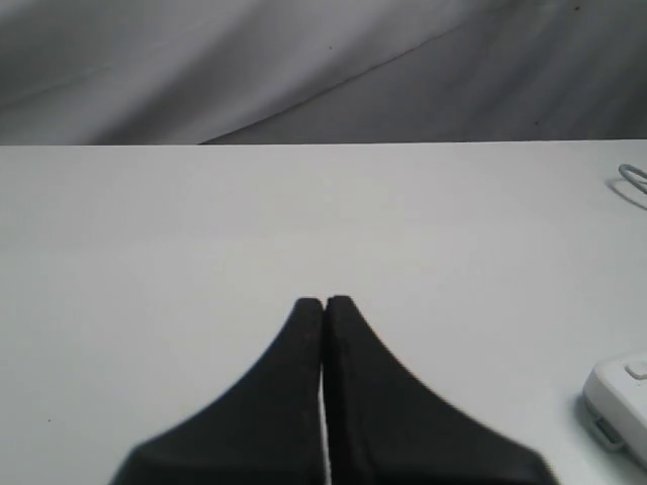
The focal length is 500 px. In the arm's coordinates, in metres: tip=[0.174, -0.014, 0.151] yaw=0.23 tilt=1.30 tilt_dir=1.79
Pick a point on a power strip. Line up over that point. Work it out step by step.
Power strip: at (619, 396)
Where the gripper would land: below the image
Gap right in the image ≈ 0.183 m
Gap up in the image ≈ 0.103 m
Image right, in the arm's axes = (cos(yaw), sin(yaw)) = (cos(0.23), sin(0.23)) = (0.974, 0.228)
Image up, in the arm's axes = (-sin(yaw), cos(yaw)) = (-0.228, 0.974)
Move = gap right · image right + gap up · image up = 0.183 · (0.974, 0.228) + 0.103 · (-0.228, 0.974) = (0.155, 0.142) m
Target = tip + move = (0.174, -0.014) + (0.155, 0.142) = (0.329, 0.128) m
Length of the move = √(0.155² + 0.142²) = 0.210 m
Already lined up (within 0.02 m)? 0.210 ≥ 0.02, so no
